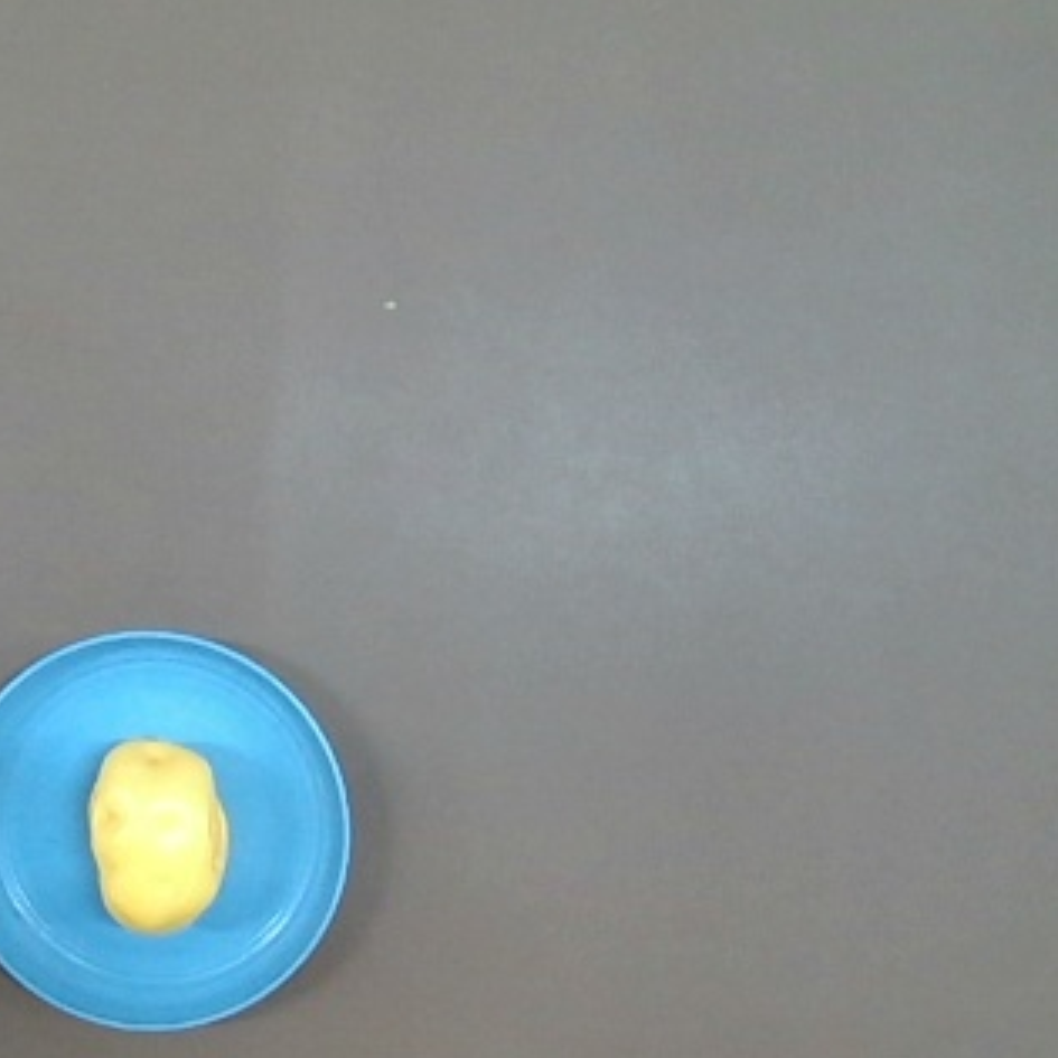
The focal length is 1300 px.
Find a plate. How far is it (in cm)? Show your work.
Position in the image: (102, 693)
Endpoints: (149, 633), (149, 1029)
Span in pixels = 1029 - 633 = 396 px
Real span: about 19.8 cm
Depth = focal length * real span / span in pixels = 1300 * 19.8 / 396 = 65.0 cm
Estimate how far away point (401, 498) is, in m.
0.642
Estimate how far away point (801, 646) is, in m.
0.645
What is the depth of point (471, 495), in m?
0.641
